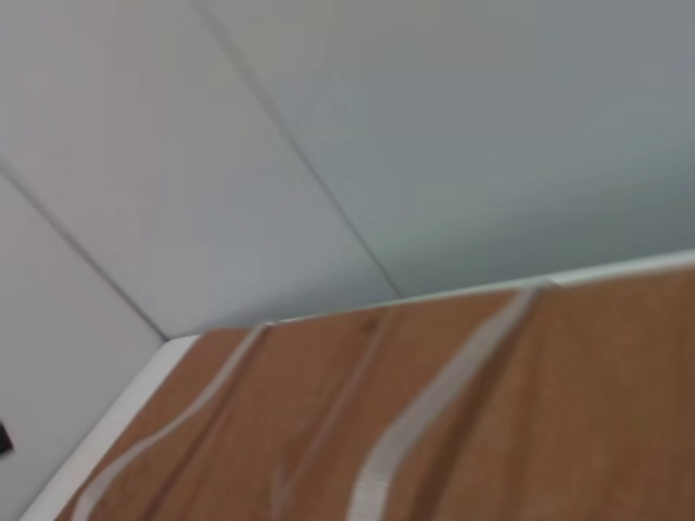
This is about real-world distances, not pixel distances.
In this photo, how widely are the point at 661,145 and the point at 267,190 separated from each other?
0.390 m

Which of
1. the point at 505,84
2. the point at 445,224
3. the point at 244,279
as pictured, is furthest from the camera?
the point at 244,279

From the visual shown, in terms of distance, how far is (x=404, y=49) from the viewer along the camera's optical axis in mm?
547

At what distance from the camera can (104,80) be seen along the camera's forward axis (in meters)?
0.678

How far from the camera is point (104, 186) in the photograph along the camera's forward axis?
788mm

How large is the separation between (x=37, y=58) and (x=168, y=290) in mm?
337

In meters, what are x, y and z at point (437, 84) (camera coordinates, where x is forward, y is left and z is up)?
(0.552, -0.069, 0.149)

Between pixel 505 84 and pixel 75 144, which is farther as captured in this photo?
pixel 75 144

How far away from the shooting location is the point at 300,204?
71.2 centimetres

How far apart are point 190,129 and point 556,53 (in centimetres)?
37.8

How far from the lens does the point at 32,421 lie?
825 millimetres

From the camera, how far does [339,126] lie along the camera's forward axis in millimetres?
628

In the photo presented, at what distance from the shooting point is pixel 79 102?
70.9 cm

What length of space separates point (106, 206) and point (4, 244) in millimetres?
139

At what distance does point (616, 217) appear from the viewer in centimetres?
55.4

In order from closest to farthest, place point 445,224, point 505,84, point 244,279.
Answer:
point 505,84, point 445,224, point 244,279

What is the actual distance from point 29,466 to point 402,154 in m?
0.600

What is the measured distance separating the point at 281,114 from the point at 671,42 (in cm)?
34.8

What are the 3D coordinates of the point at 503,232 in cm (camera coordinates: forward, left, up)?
(62.3, -14.1, 2.8)

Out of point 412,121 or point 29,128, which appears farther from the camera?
point 29,128

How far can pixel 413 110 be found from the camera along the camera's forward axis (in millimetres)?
580

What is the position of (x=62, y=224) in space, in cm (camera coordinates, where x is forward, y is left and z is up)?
(87.0, 38.3, 5.0)

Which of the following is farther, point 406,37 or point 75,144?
point 75,144
